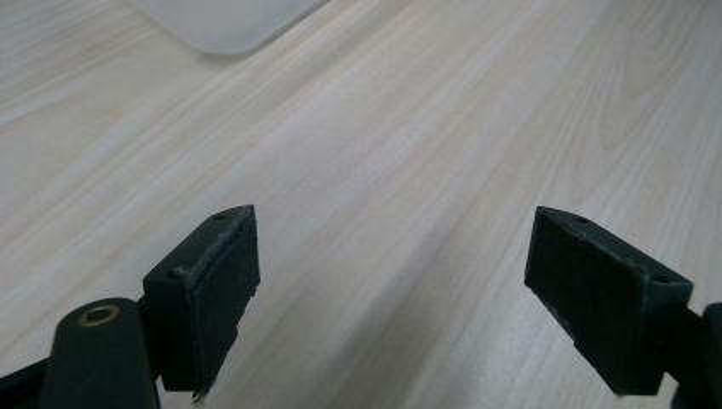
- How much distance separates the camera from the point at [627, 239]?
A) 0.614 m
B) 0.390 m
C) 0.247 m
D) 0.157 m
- D
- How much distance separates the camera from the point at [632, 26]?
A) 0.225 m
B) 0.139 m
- A
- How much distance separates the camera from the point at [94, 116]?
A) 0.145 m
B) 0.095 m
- A
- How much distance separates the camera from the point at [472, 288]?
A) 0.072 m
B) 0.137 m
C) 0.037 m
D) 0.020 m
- B
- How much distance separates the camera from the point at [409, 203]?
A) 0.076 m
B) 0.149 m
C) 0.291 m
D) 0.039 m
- B
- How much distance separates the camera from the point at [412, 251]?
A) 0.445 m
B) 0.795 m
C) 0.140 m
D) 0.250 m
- C
